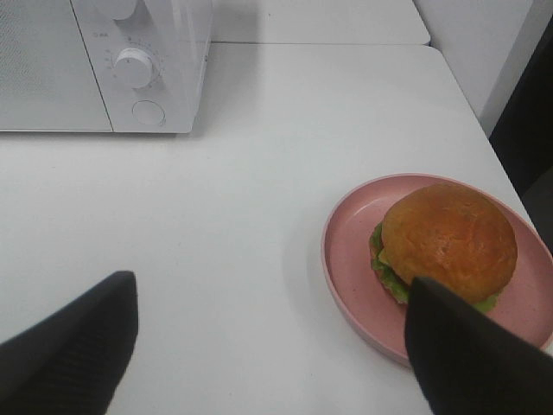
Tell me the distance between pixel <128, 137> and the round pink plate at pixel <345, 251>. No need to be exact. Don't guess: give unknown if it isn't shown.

298 mm.

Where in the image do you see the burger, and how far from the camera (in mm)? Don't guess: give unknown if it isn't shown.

<449, 238>, 313 mm

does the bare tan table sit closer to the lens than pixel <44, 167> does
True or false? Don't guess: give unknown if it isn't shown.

unknown

